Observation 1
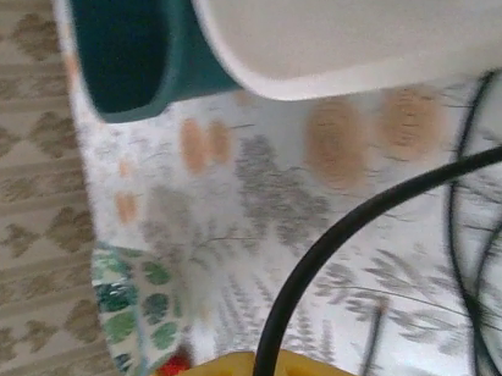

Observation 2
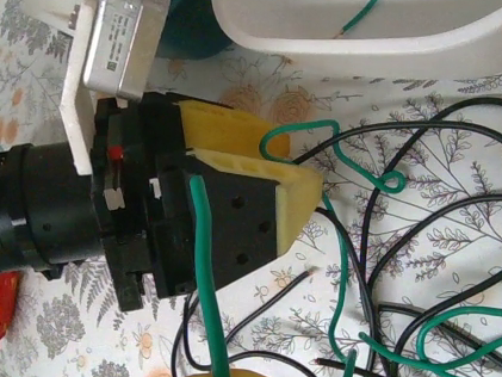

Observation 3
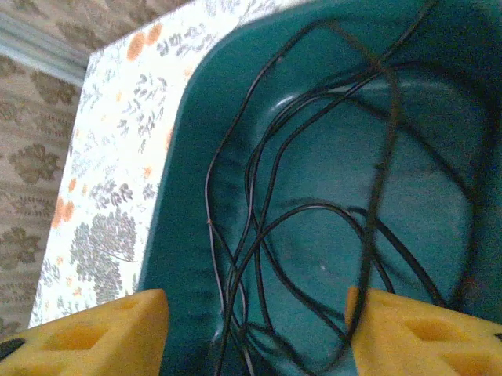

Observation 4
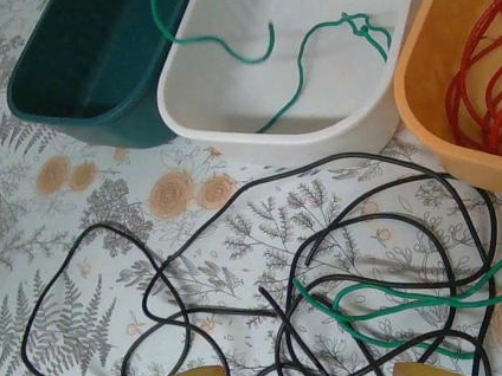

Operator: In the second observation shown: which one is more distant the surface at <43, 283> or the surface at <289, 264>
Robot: the surface at <43, 283>
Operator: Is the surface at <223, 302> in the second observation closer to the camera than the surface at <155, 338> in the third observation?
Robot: no
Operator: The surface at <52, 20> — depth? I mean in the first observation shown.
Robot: 696 millimetres
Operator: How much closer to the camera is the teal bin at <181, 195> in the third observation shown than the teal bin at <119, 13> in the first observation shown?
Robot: 111 millimetres
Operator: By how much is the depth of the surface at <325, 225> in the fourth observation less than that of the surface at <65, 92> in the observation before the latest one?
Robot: 241 millimetres
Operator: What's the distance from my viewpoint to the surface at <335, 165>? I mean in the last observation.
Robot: 294 millimetres
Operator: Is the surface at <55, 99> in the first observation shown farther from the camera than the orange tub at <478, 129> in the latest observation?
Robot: yes
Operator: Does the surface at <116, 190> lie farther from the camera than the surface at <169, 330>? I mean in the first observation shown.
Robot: yes
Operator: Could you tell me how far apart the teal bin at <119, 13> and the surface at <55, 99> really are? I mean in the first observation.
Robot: 445 millimetres
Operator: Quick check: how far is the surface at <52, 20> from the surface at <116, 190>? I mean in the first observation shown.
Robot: 335 millimetres
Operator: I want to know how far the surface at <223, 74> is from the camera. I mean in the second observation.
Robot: 318 millimetres
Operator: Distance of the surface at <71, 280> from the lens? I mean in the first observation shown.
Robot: 708 millimetres
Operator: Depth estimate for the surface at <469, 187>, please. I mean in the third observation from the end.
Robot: 215 millimetres
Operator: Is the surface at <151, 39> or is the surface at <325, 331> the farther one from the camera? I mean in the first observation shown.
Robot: the surface at <151, 39>
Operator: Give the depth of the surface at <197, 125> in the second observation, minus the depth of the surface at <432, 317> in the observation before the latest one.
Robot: 169 millimetres
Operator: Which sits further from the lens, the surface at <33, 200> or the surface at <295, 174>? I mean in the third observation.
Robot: the surface at <33, 200>
